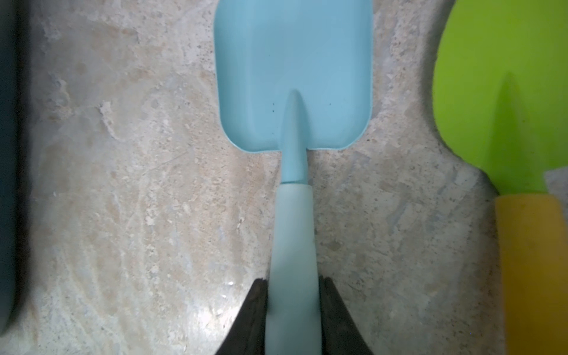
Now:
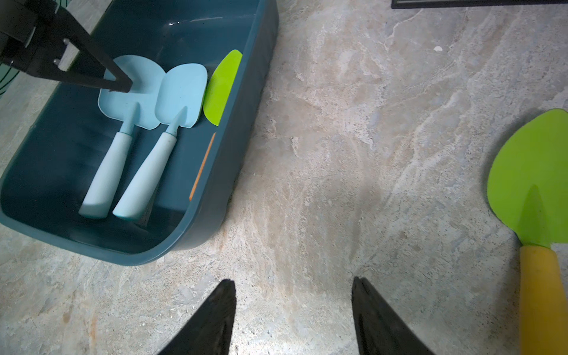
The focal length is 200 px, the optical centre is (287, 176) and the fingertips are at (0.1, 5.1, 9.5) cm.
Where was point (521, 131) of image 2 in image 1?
out of view
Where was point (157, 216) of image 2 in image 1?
out of view
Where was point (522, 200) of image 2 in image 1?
[492, 109]
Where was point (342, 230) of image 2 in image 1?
[215, 250]
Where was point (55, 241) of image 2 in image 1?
out of view
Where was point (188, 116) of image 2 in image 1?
out of view
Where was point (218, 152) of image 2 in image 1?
out of view
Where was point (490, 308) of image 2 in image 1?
[455, 311]
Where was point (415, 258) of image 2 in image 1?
[335, 263]
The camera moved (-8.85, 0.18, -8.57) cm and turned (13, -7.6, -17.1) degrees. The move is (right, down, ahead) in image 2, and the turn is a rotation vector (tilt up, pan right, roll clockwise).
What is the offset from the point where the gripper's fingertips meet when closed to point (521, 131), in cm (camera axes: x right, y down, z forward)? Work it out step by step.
In image 1: out of view, so can't triangulate
Estimated depth ≈ 16.8 cm
Right of the camera ≈ 19.8 cm
Down from the camera ≈ -3.6 cm
Offset = (right, down, depth) - fingertips = (19.8, -3.6, 16.8) - (0.1, 5.1, 9.5) = (19.7, -8.7, 7.3) cm
Is that point where the fingertips would close? no
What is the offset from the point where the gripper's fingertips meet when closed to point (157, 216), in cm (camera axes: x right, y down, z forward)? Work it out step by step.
In image 1: out of view, so can't triangulate
Estimated depth ≈ 22.9 cm
Right of the camera ≈ -15.0 cm
Down from the camera ≈ 4.3 cm
Offset = (right, down, depth) - fingertips = (-15.0, 4.3, 22.9) - (0.1, 5.1, 9.5) = (-15.1, -0.8, 13.4) cm
Is that point where the fingertips would close? no
